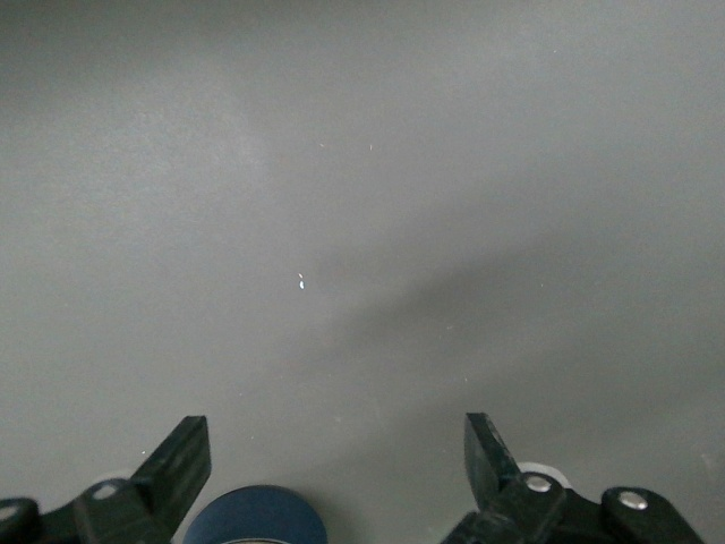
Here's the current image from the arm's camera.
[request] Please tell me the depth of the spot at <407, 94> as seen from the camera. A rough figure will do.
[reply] 0.42 m.
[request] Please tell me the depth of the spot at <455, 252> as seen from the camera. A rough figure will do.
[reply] 0.46 m.
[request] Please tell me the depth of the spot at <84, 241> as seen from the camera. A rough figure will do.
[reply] 0.40 m.
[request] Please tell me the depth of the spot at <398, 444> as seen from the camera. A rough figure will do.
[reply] 0.49 m.
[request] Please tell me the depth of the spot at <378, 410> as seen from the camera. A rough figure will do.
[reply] 0.48 m.
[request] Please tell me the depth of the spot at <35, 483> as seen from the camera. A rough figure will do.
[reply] 0.44 m.
